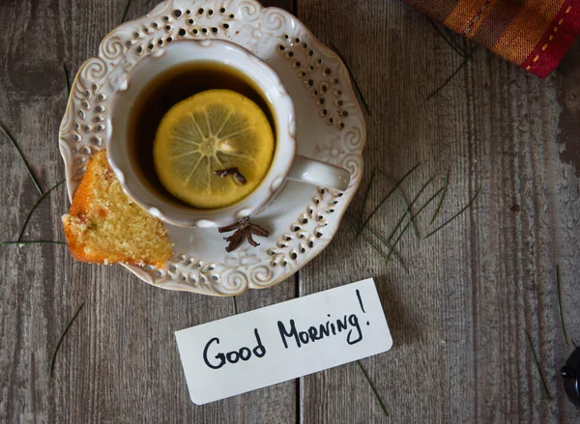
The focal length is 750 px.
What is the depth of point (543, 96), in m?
0.45
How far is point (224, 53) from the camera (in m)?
0.38
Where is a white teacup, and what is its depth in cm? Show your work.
Position in the image: (278, 115)
Edge pixels: (112, 107), (348, 175)
Size in the image = sqrt((348 - 112)^2 + (175 - 107)^2) = 246 px
Physical size: about 12.2 cm
Distance from the camera = focal length * physical size / size in the image = 750 * 12.2 / 246 = 37.2 cm
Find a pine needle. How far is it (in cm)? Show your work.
Position in the image: (560, 304)
Edge pixels: (555, 266), (565, 345)
Size in the image = sqrt((565 - 555)^2 + (345 - 266)^2) = 80 px
Physical size: about 4.7 cm
Distance from the camera = focal length * physical size / size in the image = 750 * 4.7 / 80 = 44.1 cm
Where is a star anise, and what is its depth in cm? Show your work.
Position in the image: (243, 234)
Edge pixels: (223, 238), (267, 231)
Size in the image = sqrt((267 - 223)^2 + (238 - 231)^2) = 45 px
Physical size: about 2.4 cm
Distance from the camera = focal length * physical size / size in the image = 750 * 2.4 / 45 = 40.0 cm
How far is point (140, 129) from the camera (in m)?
0.39
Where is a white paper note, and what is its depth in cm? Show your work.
Position in the image: (283, 341)
Edge pixels: (185, 370), (384, 314)
Size in the image = sqrt((384 - 185)^2 + (370 - 314)^2) = 207 px
Physical size: about 11.8 cm
Distance from the camera = focal length * physical size / size in the image = 750 * 11.8 / 207 = 42.8 cm
